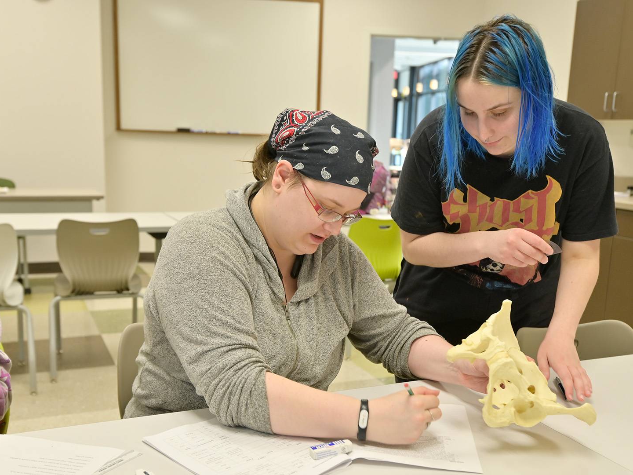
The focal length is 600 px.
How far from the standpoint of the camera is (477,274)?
63.7 inches

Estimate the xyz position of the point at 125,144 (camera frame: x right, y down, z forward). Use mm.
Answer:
(-1874, -919, 5875)

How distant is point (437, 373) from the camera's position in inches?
53.1

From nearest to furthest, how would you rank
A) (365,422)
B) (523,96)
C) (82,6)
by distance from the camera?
(365,422) → (523,96) → (82,6)

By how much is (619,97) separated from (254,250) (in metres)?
3.93

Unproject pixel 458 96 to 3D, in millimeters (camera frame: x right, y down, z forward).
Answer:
(331, -329, 1398)

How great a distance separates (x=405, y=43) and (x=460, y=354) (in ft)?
30.7

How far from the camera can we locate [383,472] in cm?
99

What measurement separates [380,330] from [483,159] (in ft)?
1.70

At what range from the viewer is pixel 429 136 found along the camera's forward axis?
1.56 m

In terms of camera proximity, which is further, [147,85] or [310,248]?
[147,85]

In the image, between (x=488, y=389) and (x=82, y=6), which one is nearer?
(x=488, y=389)

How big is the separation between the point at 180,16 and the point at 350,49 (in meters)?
1.76

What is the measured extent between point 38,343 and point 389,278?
2.24 m

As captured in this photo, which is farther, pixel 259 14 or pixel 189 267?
pixel 259 14

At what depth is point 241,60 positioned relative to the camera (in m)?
6.00

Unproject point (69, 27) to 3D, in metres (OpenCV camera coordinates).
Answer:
(-2.21, -1.88, 5.35)

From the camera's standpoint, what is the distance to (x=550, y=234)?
154cm

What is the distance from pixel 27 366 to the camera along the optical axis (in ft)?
11.0

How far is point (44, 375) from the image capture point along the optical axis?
324 centimetres

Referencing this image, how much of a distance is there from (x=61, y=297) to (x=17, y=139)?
2866mm

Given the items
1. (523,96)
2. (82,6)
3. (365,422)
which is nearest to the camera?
(365,422)

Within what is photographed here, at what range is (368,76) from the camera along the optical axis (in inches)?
253
